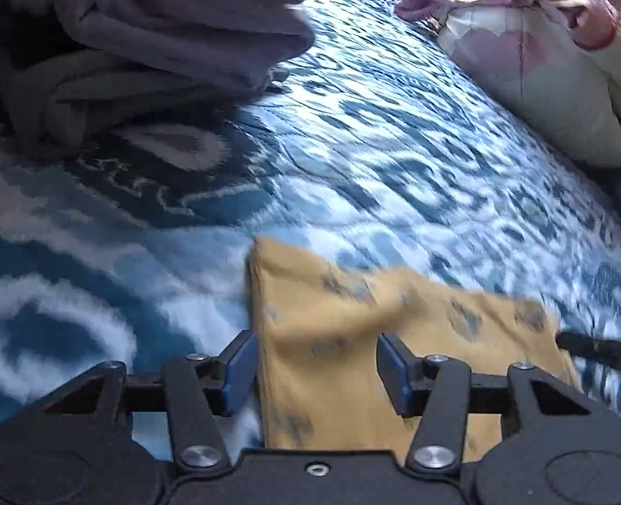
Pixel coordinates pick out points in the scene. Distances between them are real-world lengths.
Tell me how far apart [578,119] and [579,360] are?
65.3 cm

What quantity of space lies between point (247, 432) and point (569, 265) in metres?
0.434

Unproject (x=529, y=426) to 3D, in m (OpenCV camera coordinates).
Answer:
(0.042, 0.034, 0.063)

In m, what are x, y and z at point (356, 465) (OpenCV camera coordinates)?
(0.008, 0.036, 0.060)

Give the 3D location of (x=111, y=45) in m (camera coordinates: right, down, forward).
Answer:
(-0.107, -0.111, 0.172)

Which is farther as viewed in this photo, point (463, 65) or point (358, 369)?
point (463, 65)

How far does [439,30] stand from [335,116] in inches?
32.70

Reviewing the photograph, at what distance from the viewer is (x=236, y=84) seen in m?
0.244

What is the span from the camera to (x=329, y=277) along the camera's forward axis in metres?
0.211

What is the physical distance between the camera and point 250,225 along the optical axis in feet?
0.716

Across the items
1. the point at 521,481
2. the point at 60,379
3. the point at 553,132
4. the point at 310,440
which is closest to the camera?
the point at 521,481

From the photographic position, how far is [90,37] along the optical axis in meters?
0.161

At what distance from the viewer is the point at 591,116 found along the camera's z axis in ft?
2.188

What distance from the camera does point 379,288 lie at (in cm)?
22.3

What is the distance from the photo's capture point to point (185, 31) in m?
0.204

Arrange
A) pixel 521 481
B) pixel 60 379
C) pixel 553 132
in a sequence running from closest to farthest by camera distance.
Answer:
pixel 521 481 < pixel 60 379 < pixel 553 132

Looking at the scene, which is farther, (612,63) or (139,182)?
(612,63)

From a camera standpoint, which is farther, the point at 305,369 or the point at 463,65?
the point at 463,65

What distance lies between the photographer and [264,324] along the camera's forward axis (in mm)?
173

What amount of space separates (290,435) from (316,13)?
0.645 m

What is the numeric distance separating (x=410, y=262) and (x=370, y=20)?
66.8 cm

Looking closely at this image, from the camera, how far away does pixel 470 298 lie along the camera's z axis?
0.265 meters

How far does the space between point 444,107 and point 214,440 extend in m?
0.567
